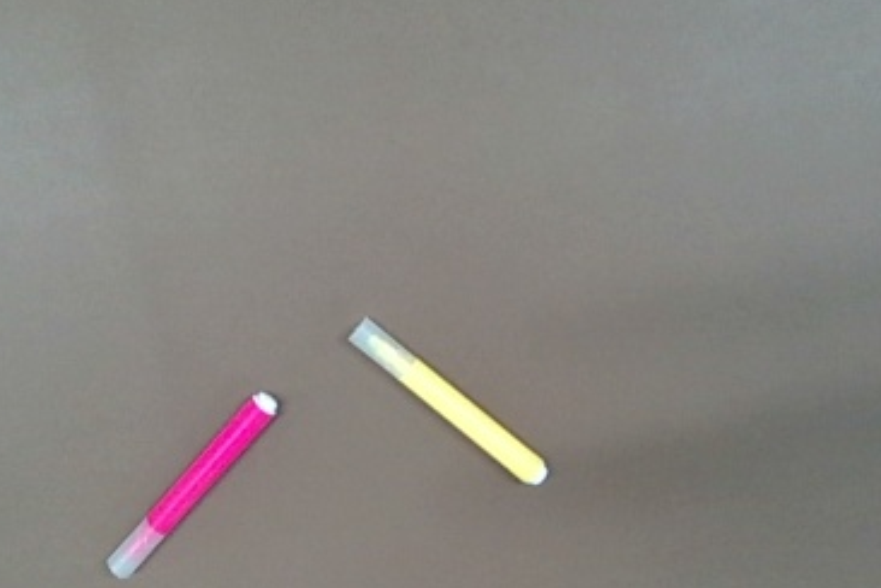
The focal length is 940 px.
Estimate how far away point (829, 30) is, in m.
0.474
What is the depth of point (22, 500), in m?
0.528
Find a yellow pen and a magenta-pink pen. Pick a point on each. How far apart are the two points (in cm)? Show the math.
Yellow pen: pixel (371, 338), depth ≈ 50.1 cm
Magenta-pink pen: pixel (246, 422), depth ≈ 51.1 cm
Gap across the image ≈ 8.2 cm
Depth gap = 51.1 - 50.1 = 1.0 cm
Straight-line distance = √(gap across the image² + depth gap²) = √(8.2² + 1.0²) = 8.3 cm
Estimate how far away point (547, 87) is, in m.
0.480
